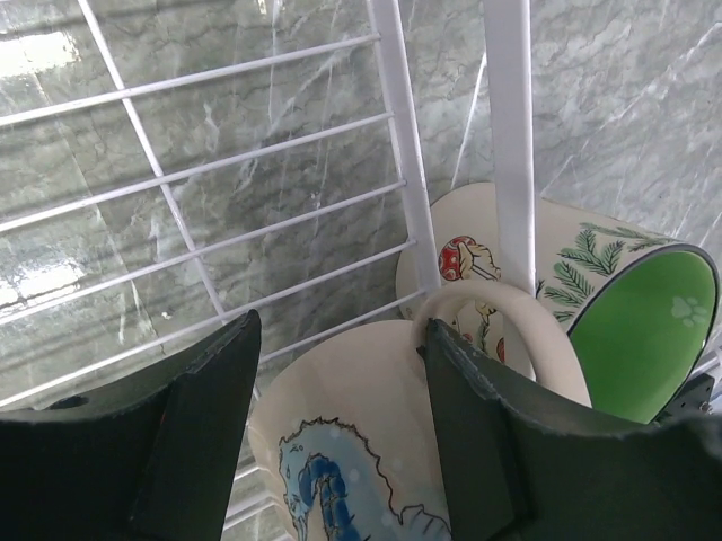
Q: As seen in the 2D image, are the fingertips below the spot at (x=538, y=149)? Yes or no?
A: Yes
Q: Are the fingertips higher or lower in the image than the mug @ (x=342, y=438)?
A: Higher
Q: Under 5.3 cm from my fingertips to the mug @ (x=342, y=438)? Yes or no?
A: Yes
